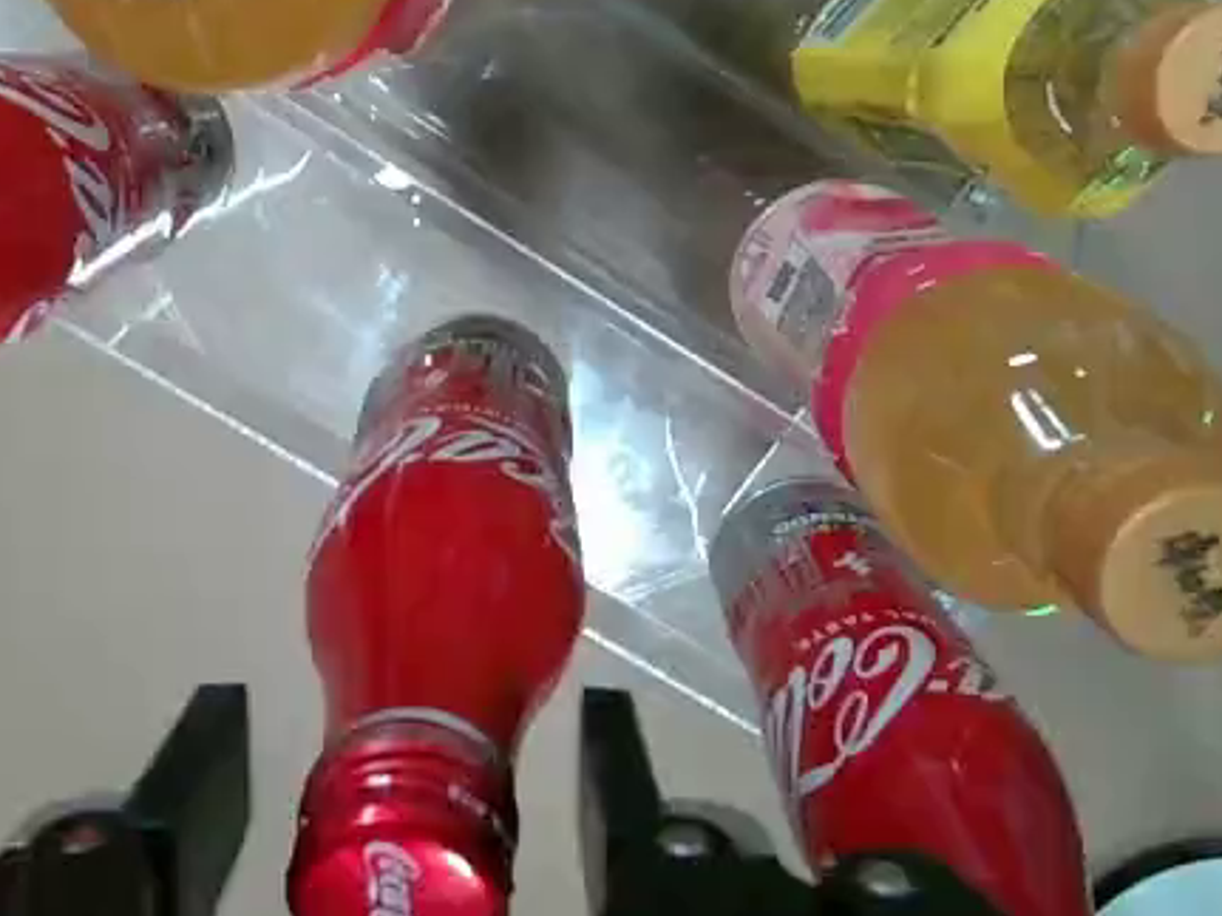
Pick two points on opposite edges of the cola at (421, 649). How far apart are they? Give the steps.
Actual size ≈ 4.2 cm
Edges: (311, 642), (568, 659)
Apparent size = √((568 − 311)² + (659 − 642)²) = 258 px
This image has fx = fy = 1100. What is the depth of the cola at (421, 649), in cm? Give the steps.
Depth = focal length × actual size / apparent size = 1100 × 4.2 / 258 = 17.9 cm
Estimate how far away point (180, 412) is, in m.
0.473
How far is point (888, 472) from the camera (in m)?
0.212
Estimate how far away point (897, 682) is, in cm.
21.3
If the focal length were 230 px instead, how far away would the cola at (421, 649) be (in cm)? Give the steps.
Depth = focal length × actual size / apparent size = 230 × 4.2 / 258 = 3.7 cm
